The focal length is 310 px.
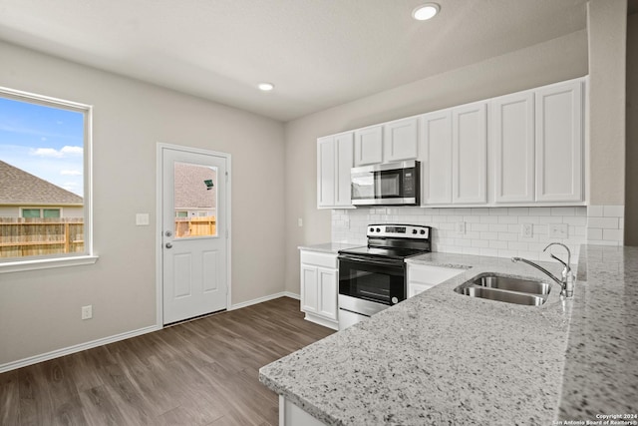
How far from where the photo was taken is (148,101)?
3.39 m

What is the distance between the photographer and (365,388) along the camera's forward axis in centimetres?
70

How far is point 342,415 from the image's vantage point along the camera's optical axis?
0.61 m

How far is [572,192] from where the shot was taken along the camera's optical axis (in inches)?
87.3

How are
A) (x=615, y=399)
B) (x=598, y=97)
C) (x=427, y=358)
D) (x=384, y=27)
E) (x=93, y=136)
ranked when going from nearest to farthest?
(x=615, y=399) < (x=427, y=358) < (x=598, y=97) < (x=384, y=27) < (x=93, y=136)

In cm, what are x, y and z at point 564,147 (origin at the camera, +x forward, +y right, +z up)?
(225, 181, 48)

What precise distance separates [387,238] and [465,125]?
141cm

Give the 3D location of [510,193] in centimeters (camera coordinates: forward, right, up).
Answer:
(248, 156, 16)

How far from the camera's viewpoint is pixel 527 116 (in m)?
2.39

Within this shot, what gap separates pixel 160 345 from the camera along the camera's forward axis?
3039 millimetres

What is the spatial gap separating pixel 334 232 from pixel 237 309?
1.68m

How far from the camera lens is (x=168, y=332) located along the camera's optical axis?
3365 millimetres

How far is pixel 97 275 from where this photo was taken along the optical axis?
3033 mm

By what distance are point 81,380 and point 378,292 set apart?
2.56 meters

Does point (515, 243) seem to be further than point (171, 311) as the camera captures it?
No

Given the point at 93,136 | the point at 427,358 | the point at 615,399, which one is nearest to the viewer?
the point at 615,399

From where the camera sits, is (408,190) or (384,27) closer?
(384,27)

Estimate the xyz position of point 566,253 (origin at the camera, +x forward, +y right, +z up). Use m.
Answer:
(2.47, 2.01, -0.33)

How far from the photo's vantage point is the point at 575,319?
586mm

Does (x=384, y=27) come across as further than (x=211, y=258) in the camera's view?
No

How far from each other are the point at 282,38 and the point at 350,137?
1358mm

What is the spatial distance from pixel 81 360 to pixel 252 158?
2954mm

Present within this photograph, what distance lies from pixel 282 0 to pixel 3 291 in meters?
3.23
